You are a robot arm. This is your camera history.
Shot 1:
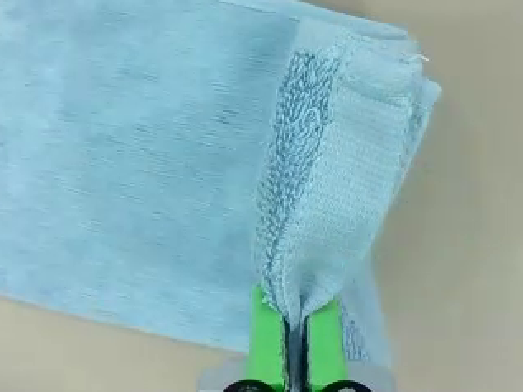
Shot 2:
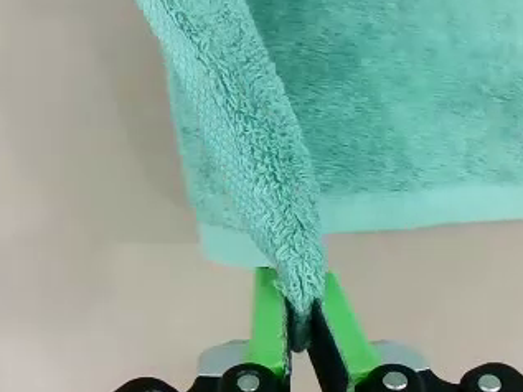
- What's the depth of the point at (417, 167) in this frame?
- around 10.6 inches
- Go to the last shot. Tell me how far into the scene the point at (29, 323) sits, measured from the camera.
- around 11.5 inches
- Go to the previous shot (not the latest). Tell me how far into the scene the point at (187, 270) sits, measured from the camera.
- around 11.1 inches
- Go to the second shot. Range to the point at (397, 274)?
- around 11.3 inches
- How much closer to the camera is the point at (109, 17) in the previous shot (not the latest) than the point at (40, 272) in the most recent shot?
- 1.5 inches
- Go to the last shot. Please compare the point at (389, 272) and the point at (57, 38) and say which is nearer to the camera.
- the point at (57, 38)
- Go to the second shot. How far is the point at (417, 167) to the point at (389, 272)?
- around 2.2 inches
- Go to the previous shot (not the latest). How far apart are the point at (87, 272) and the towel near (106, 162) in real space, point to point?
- around 2.2 inches
